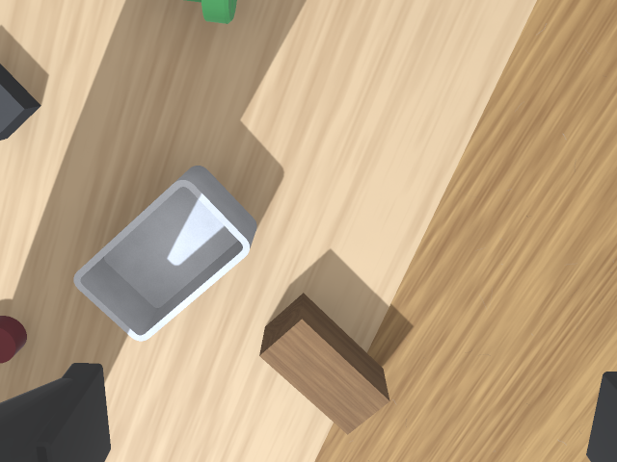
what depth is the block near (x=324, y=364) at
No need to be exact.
~0.35 m

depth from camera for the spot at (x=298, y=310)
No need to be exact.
~0.36 m

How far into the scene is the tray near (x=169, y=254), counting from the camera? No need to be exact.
~0.37 m

